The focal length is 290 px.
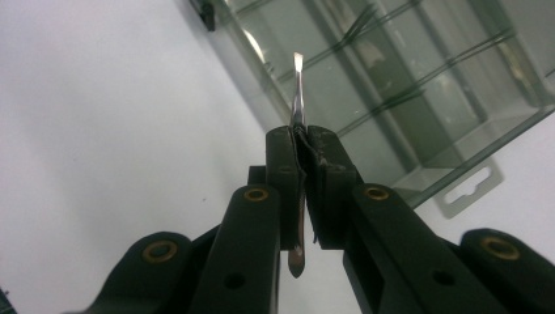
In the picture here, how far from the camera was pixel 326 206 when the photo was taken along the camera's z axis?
0.080 meters

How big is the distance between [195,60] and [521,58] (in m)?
0.188

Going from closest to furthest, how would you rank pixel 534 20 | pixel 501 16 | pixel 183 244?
pixel 183 244 → pixel 501 16 → pixel 534 20

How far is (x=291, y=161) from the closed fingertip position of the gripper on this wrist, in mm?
31

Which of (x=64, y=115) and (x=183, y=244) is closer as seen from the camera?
(x=183, y=244)

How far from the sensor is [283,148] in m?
0.087

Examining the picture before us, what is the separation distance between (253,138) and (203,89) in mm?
42

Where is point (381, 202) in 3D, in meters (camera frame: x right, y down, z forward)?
(0.026, 0.011, 0.071)

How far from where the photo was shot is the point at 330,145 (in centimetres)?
8.9

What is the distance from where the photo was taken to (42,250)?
6.31 inches

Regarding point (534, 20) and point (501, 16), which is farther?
point (534, 20)

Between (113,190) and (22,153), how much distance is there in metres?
0.053

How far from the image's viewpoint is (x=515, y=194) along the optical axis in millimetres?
195

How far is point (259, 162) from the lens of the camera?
6.89 inches

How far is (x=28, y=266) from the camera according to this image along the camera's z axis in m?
0.159

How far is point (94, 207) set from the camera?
164 millimetres

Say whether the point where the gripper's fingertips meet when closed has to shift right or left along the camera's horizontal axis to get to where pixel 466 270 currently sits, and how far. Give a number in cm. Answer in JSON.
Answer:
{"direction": "right", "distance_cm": 2.5}

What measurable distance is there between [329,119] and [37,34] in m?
0.179

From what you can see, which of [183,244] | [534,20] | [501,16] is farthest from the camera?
[534,20]

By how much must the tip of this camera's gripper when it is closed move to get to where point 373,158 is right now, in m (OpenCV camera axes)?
(0.053, -0.005, 0.070)

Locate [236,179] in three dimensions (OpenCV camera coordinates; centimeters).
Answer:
(-2.5, 1.4, 17.3)

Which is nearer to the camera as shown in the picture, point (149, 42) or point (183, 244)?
point (183, 244)

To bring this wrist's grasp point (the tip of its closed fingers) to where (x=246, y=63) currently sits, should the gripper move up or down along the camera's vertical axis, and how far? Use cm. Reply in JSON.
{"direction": "up", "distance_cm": 6.4}

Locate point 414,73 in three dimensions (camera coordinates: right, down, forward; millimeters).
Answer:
(91, -55, 188)

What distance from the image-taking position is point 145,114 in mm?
169

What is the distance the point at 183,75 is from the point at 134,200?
0.080 metres
